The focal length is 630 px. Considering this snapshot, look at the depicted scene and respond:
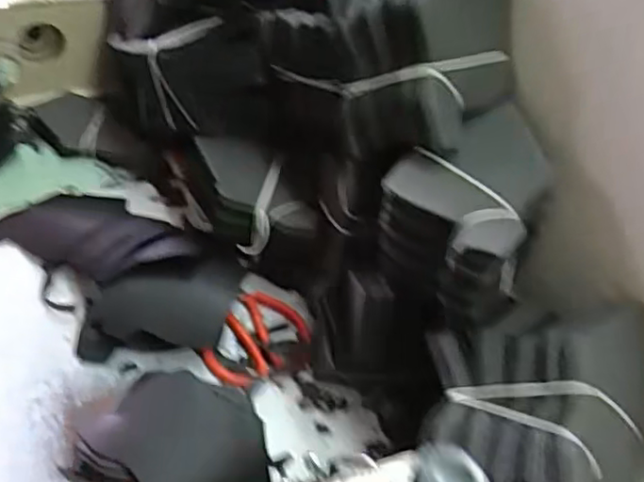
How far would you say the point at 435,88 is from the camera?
0.49m

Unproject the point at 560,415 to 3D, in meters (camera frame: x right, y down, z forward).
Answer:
(0.150, 0.111, 0.417)

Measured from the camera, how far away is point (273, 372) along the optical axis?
2.011ft

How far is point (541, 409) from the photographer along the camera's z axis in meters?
0.43

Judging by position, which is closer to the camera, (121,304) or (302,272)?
(121,304)

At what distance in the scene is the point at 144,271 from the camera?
591mm

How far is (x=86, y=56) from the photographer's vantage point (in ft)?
2.48

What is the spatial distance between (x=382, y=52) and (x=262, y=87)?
0.451ft

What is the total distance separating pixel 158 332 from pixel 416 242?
0.845ft

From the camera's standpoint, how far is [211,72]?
1.989 ft

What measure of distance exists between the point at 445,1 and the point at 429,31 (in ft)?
0.08

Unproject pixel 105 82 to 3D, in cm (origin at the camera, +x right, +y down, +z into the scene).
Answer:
(-28.0, -20.5, 78.2)

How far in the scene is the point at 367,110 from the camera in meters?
0.53

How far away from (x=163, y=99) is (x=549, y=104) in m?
0.38

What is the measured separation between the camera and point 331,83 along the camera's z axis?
0.57m

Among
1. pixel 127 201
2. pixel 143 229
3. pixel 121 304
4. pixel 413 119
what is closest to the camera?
pixel 413 119

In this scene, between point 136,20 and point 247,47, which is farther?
point 136,20

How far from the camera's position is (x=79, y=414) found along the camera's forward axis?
0.54m

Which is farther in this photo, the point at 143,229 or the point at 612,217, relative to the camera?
the point at 143,229

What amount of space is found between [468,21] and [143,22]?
36.4 centimetres

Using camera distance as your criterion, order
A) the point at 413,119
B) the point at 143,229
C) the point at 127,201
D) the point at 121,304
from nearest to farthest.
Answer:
the point at 413,119 < the point at 121,304 < the point at 143,229 < the point at 127,201

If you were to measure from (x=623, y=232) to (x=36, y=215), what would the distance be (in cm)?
56.8

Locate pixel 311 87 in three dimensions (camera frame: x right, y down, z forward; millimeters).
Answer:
(-11, -145, 590)
